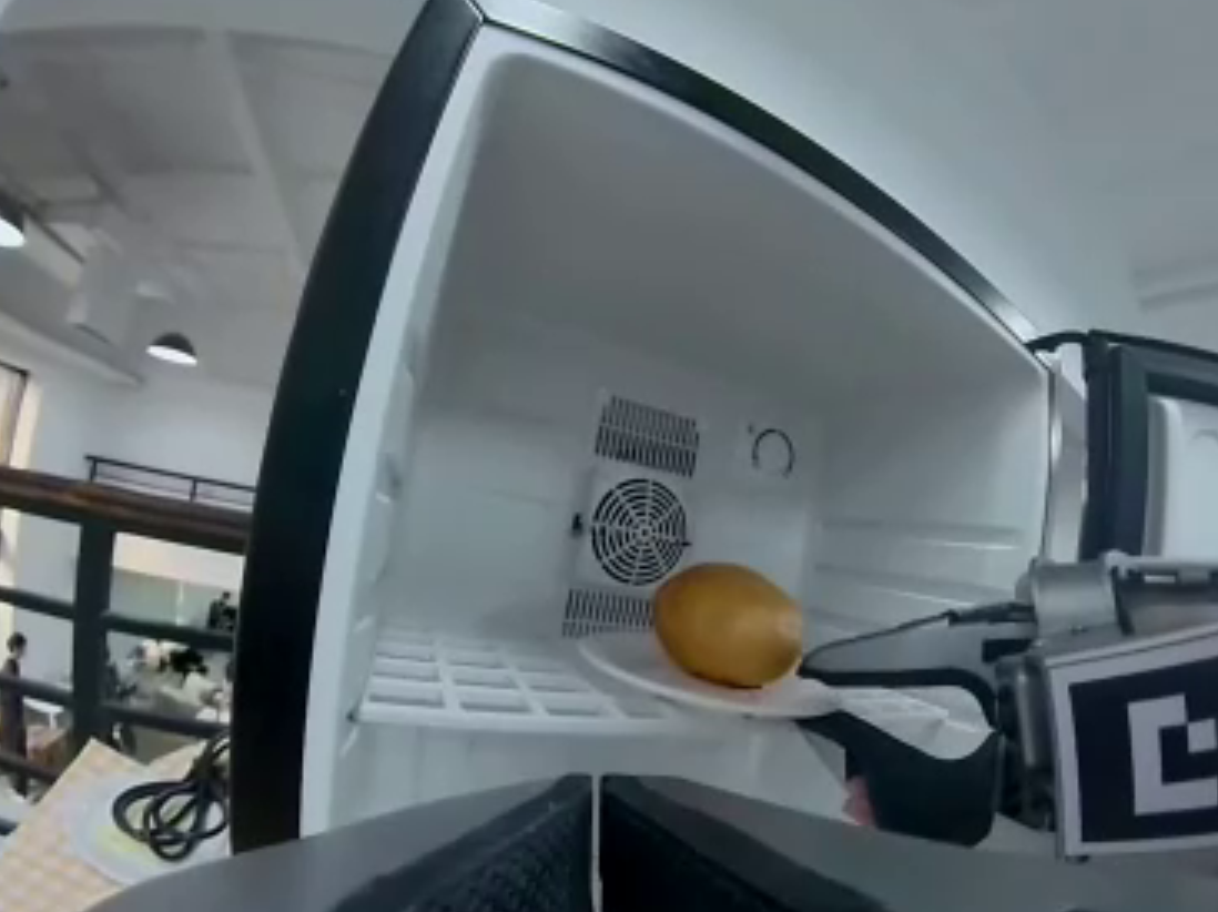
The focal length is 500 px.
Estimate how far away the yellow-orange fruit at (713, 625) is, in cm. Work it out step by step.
Real size ~ 8.1 cm
Edge pixels: (653, 625), (803, 625)
Size in the image = 803 - 653 = 150 px
Distance = focal length * real size / size in the image = 500 * 8.1 / 150 = 27.0 cm
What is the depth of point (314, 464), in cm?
12.5
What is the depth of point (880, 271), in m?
0.221
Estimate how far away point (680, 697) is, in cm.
21.1
